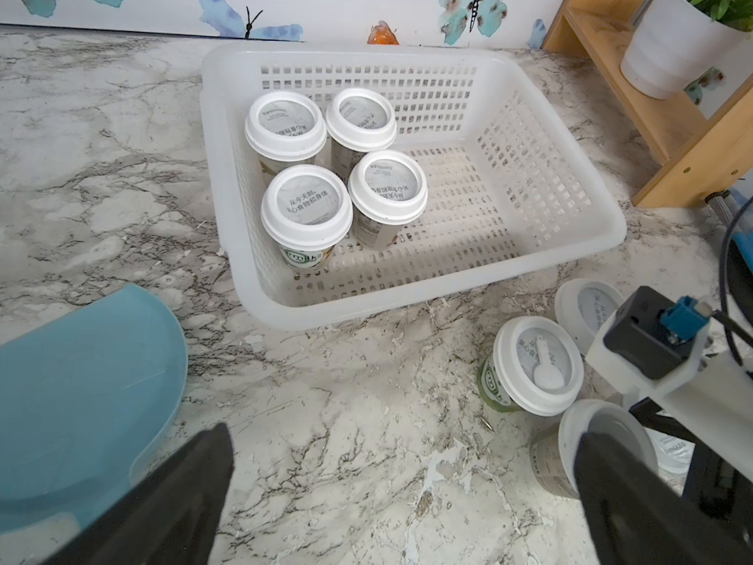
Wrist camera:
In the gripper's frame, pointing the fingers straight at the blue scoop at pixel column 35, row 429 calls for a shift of 24 cm to the left and 13 cm down.
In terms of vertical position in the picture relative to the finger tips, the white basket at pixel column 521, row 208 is further up.
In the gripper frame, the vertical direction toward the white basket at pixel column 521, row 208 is down.
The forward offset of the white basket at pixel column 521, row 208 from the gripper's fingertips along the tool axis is 34 cm.
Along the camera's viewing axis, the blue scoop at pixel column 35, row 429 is 25 cm out.
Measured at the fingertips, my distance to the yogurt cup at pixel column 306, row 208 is 22 cm.
